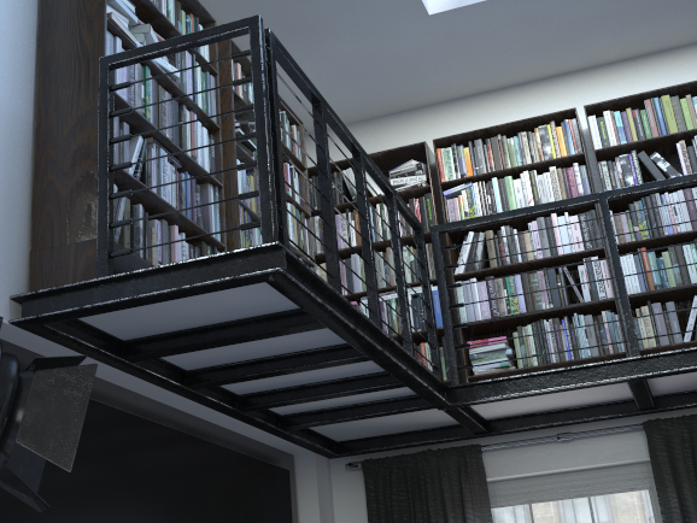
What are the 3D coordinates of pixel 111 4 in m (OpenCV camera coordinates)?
(-0.90, -0.97, 3.94)

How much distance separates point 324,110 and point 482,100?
9.13 ft

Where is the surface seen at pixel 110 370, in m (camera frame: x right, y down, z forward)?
(-0.91, 0.41, 4.09)

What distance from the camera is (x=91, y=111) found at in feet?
12.2

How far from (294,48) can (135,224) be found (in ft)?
7.99

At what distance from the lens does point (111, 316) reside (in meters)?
3.73

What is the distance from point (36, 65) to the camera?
153 inches

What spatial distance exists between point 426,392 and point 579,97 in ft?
8.14

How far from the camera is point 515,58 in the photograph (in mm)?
6329

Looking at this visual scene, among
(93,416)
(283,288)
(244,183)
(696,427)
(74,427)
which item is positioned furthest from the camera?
(696,427)

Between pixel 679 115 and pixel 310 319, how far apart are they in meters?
3.11

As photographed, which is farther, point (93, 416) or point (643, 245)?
point (643, 245)

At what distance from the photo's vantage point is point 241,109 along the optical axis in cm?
345

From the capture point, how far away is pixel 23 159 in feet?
12.1

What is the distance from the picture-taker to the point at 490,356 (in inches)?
234

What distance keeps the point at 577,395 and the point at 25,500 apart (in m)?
3.94

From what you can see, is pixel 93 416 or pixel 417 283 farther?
pixel 417 283

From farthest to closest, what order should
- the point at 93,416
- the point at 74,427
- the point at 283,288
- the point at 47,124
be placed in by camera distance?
the point at 93,416
the point at 47,124
the point at 283,288
the point at 74,427

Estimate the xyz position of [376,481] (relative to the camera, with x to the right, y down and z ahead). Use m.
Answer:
(0.15, 1.21, 6.09)

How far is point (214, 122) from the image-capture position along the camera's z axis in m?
4.70

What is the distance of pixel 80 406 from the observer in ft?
6.77

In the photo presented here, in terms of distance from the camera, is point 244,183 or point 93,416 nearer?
point 93,416

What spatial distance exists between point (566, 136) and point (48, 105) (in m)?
3.33
